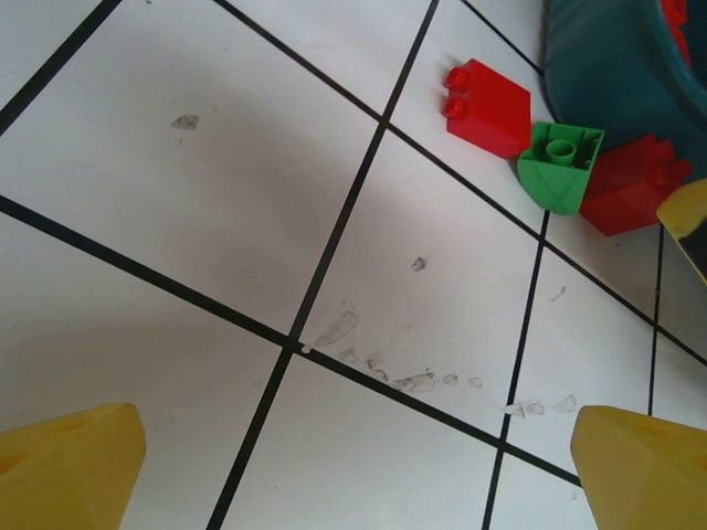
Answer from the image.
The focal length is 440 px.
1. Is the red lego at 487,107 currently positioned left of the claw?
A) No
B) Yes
A
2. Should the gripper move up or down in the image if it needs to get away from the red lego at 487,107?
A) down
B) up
A
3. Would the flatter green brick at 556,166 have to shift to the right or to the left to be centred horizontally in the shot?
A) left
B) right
A
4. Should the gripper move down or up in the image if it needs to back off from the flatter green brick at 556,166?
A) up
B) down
B
